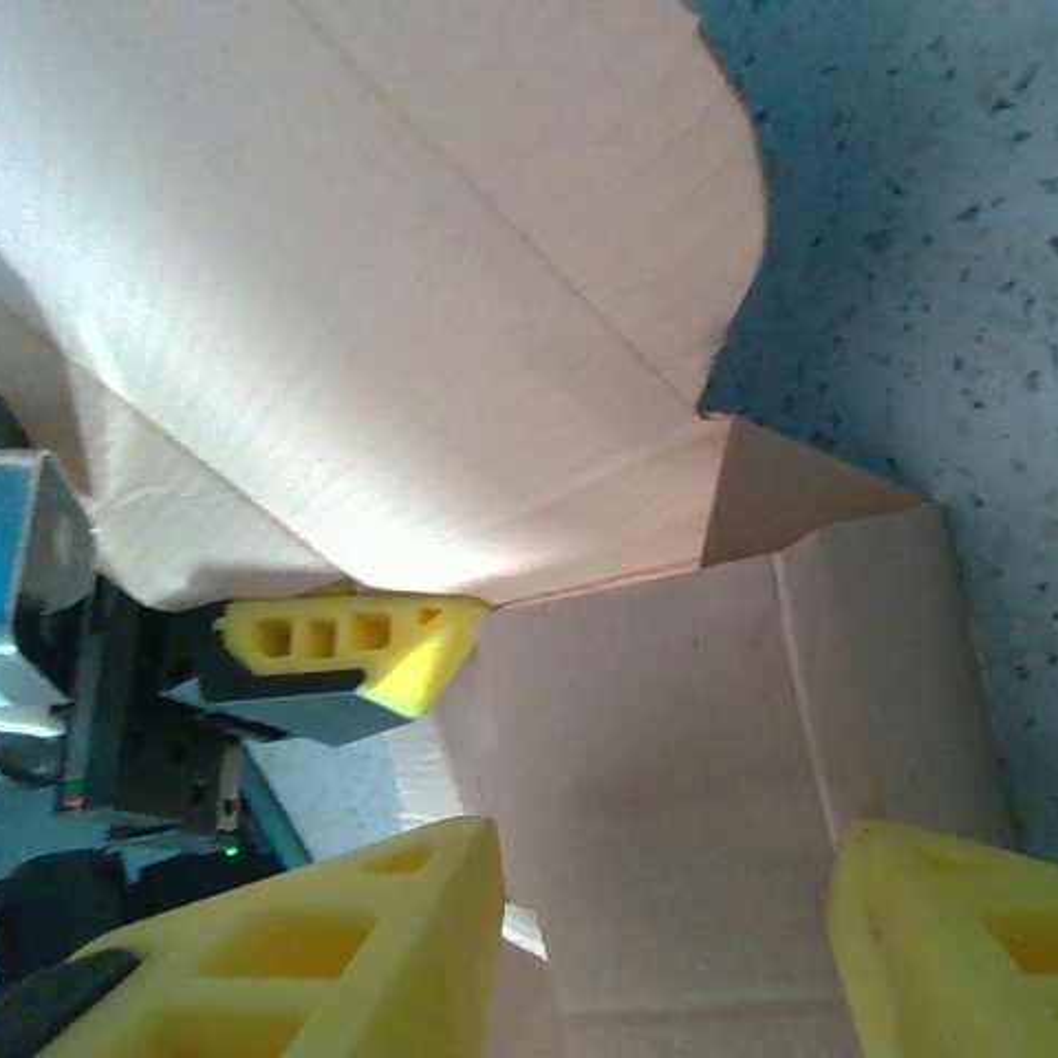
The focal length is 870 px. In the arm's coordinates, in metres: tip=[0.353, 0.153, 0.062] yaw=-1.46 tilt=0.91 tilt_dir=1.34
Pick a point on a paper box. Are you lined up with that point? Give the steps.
Paper box: pixel (673, 739)
Spot straight below the gripper: (682, 853)
Offset right in the image: about -0.002 m
Offset up in the image: about 0.012 m
Image right, in the arm's axes = (cos(yaw), sin(yaw)) = (cos(-1.46), sin(-1.46)) = (0.111, -0.994)
Image up, in the arm's axes = (-sin(yaw), cos(yaw)) = (0.994, 0.111)
Move = offset right * image right + offset up * image up = -0.002 * (0.111, -0.994) + 0.012 * (0.994, 0.111) = (0.012, 0.003) m
New position = tip + move = (0.353, 0.153) + (0.012, 0.003) = (0.365, 0.156) m
Length of the move = sqrt(0.012^2 + 0.003^2) = 0.012 m
Lined up (within 0.02 m)? 0.012 < 0.02, so yes
